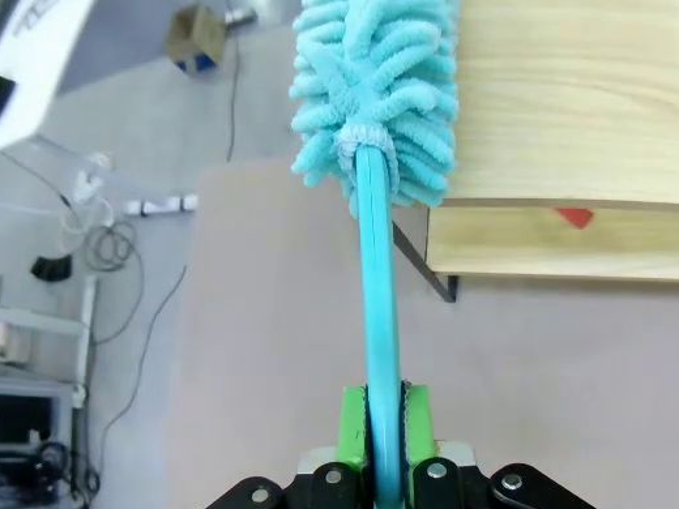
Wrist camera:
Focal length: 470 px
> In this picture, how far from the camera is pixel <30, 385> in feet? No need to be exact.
5 feet
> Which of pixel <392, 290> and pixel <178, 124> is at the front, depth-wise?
pixel <392, 290>
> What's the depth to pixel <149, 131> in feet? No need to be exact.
7 feet
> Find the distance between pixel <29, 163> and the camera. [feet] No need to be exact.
8 feet
